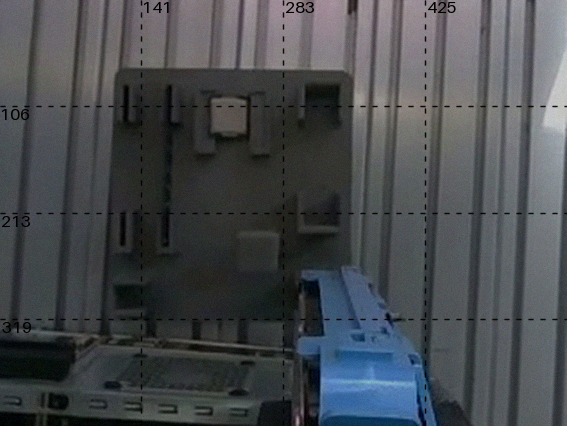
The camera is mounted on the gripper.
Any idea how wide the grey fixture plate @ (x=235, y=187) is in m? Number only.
0.204

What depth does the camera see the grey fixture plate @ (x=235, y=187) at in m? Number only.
0.614

